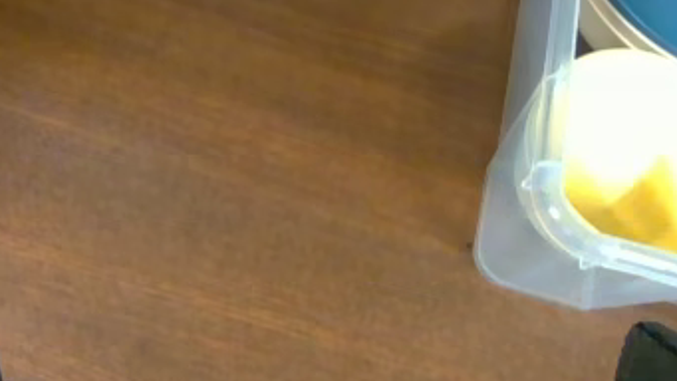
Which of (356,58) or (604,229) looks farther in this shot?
(356,58)

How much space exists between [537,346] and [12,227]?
29.7 cm

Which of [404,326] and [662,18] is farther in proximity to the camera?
[662,18]

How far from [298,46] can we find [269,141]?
0.071 meters

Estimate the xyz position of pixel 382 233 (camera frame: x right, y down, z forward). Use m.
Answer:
(0.025, 0.024, 0.381)

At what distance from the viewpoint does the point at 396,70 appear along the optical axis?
41.9 centimetres

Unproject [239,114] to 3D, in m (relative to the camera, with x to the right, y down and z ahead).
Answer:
(-0.061, -0.047, 0.392)

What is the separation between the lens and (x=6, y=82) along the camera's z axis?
378 millimetres

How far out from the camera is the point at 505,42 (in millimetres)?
439

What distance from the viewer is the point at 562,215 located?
0.263 m

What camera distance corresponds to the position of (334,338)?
357mm

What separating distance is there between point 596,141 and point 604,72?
0.158ft

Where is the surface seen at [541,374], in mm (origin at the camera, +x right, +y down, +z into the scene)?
(111, 100, 367)

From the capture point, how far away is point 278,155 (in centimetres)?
38.7

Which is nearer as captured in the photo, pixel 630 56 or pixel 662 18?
pixel 630 56

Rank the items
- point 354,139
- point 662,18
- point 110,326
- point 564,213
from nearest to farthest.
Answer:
point 564,213
point 110,326
point 354,139
point 662,18

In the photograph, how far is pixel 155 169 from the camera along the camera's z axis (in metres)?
0.373

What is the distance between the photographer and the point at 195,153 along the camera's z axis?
14.95 inches

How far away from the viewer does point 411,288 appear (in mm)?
372

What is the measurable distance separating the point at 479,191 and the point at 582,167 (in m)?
0.063

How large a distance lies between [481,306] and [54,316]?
0.232 metres

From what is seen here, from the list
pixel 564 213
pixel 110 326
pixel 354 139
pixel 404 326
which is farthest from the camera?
pixel 354 139

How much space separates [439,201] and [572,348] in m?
0.110
